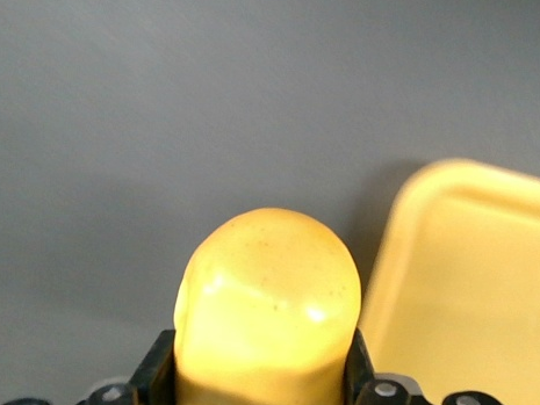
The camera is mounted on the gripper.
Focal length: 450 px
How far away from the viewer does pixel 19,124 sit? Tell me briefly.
Roughly 275 millimetres.
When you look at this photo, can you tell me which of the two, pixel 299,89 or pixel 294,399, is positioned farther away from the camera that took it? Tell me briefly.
Pixel 299,89 is further away.
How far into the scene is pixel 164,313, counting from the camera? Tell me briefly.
298 millimetres from the camera.
